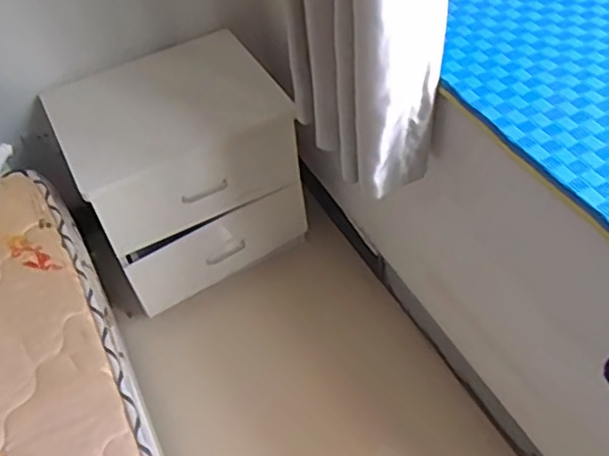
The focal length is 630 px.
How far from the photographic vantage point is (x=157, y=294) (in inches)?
56.03

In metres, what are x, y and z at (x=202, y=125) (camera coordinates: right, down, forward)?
(-0.209, -0.211, 1.293)

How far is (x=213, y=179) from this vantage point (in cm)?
132.7

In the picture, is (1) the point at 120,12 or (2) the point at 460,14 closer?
(2) the point at 460,14

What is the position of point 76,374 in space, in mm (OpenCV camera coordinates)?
(-362, 232, 999)

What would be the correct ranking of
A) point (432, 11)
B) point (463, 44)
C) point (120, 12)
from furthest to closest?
1. point (120, 12)
2. point (463, 44)
3. point (432, 11)

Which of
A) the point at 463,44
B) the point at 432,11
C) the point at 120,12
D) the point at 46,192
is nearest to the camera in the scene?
the point at 432,11

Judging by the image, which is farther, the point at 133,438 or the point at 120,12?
the point at 120,12

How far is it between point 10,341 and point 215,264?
1.690 ft

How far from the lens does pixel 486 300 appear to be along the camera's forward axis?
1.10 metres

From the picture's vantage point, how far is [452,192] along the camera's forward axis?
1.08 meters

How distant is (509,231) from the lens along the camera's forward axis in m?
0.95

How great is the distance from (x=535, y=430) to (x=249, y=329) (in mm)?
694

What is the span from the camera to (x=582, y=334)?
88.4 centimetres

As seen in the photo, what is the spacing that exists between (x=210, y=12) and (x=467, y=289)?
859 mm

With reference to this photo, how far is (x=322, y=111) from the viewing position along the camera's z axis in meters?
1.06

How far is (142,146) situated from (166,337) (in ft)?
1.58

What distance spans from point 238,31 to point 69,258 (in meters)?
0.69

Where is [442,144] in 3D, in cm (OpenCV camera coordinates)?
(23.3, -14.1, 106.8)

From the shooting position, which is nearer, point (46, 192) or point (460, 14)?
point (460, 14)

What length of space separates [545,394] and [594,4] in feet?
2.16

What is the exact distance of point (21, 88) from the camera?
4.633 feet

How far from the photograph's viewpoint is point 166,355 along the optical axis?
146.1 cm
